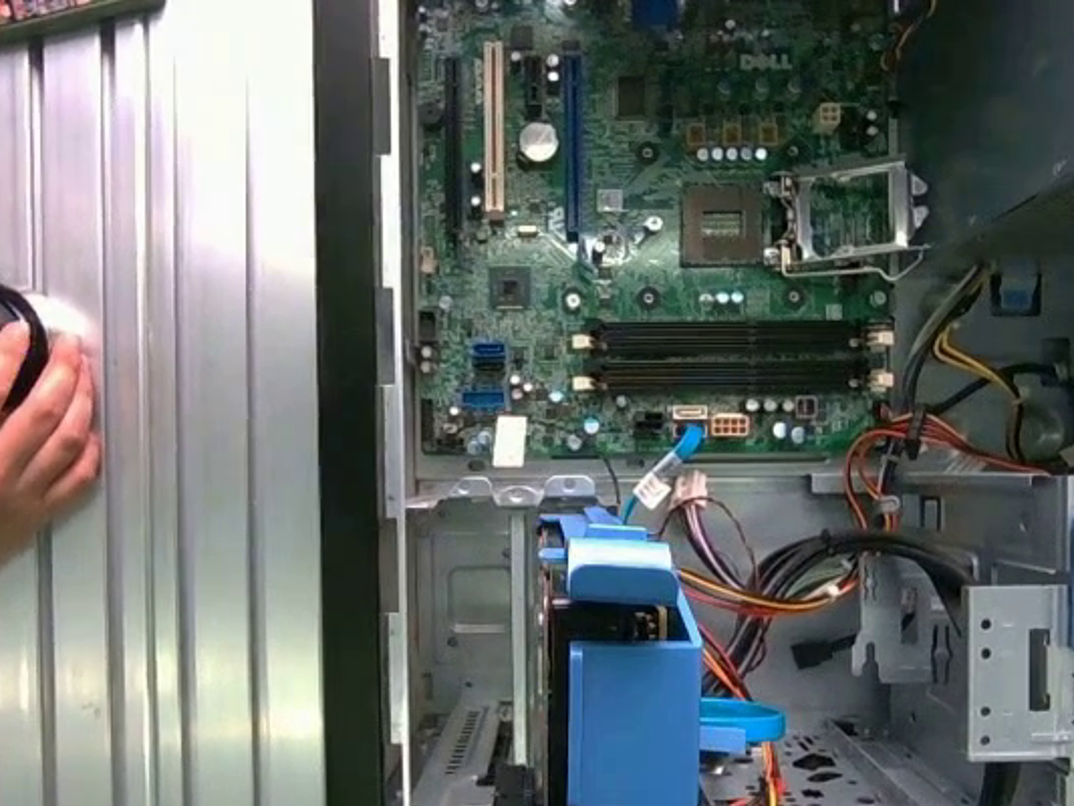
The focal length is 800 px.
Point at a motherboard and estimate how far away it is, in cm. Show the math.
Location: (665, 192)
Edge pixels: (416, 229), (911, 229)
Size in the image = 911 - 416 = 495 px
True size ≈ 24.7 cm
Depth = focal length · true size / size in the image = 800 · 24.7 / 495 = 39.9 cm
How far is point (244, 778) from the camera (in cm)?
44.1
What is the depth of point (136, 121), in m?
0.434
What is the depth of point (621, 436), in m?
0.412
